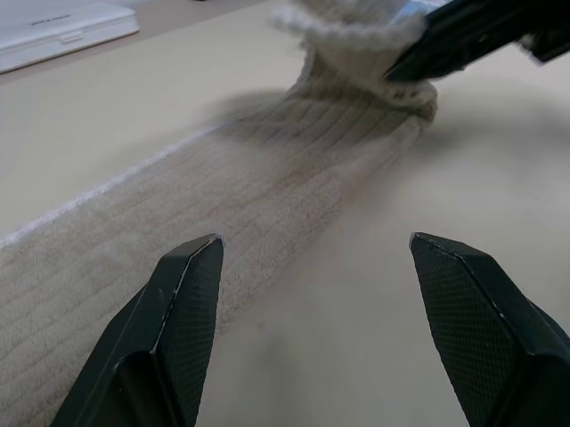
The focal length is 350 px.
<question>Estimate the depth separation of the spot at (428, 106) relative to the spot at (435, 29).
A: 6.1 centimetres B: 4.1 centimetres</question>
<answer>A: 6.1 centimetres</answer>
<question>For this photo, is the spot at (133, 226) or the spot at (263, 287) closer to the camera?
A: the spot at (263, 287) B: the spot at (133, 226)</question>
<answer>A: the spot at (263, 287)</answer>
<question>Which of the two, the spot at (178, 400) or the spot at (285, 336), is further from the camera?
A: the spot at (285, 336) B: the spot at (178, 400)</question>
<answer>A: the spot at (285, 336)</answer>
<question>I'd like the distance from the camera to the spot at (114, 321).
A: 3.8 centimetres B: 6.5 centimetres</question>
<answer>B: 6.5 centimetres</answer>
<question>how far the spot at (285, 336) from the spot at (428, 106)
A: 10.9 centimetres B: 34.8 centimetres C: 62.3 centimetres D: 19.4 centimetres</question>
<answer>D: 19.4 centimetres</answer>
